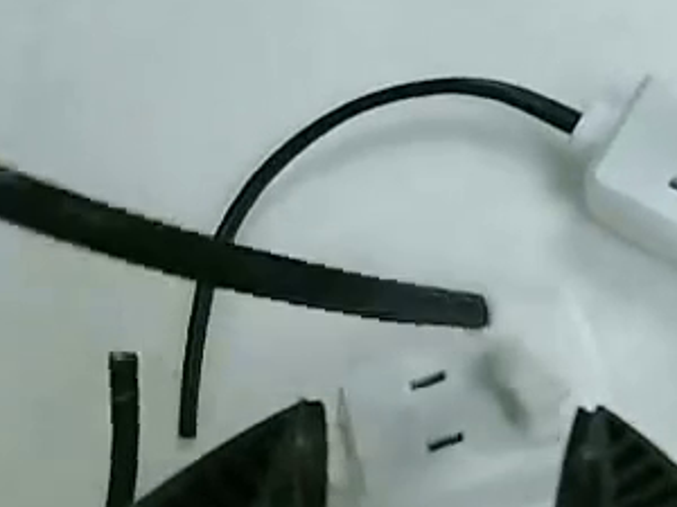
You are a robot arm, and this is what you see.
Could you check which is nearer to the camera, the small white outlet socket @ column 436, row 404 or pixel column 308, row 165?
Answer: the small white outlet socket @ column 436, row 404
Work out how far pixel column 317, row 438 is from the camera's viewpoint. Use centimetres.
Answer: roughly 13.3 centimetres
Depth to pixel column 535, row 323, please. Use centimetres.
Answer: roughly 20.2 centimetres
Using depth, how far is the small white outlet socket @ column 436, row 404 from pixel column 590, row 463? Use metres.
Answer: roughly 0.071 metres
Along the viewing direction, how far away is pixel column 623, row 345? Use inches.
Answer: roughly 7.8 inches
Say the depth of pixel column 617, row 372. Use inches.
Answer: roughly 7.7 inches
